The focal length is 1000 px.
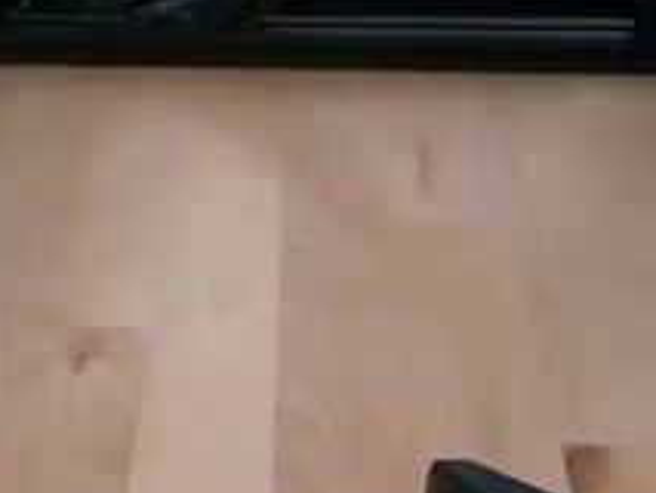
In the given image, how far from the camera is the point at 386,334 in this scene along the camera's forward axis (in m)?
0.391

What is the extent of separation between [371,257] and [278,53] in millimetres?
166

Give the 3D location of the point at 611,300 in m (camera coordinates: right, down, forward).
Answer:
(0.104, 0.022, 0.419)

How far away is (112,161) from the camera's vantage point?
47.1cm

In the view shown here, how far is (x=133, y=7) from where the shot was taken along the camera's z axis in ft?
1.812

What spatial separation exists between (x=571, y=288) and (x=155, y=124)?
8.23 inches

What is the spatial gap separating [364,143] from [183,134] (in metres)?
0.086

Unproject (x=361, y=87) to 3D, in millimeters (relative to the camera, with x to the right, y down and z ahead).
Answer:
(14, -80, 539)

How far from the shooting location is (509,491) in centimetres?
10.0

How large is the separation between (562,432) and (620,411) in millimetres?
24

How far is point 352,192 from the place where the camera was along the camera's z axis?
1.525 feet

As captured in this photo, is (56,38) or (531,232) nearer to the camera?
(531,232)

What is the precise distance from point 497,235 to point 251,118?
13.9 cm

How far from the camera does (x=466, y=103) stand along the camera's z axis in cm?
53.3

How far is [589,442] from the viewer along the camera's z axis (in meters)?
0.358

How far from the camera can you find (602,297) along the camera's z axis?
1.379 ft

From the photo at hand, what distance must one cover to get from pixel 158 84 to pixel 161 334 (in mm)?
195

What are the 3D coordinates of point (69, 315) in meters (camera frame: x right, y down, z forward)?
(-0.101, 0.027, 0.384)

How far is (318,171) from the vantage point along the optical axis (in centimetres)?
47.7
